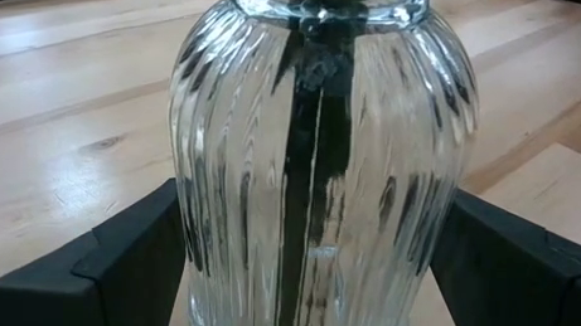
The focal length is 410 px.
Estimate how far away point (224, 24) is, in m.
0.07
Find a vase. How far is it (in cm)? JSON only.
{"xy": [324, 97], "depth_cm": 6.7}
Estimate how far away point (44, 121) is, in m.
0.20
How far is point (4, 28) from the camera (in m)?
0.30
